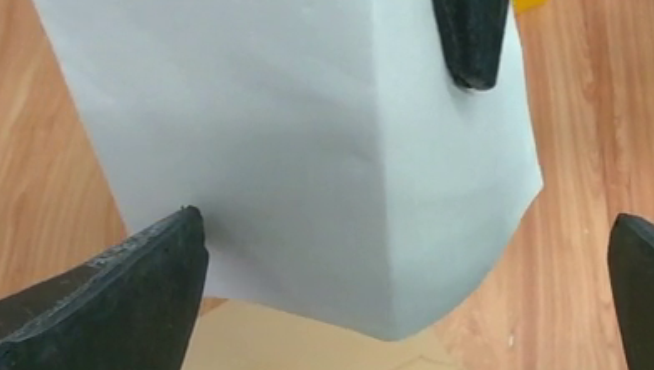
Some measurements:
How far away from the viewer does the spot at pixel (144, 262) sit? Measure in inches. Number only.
4.7
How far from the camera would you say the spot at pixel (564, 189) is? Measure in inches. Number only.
18.9
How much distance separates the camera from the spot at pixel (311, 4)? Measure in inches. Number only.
4.5
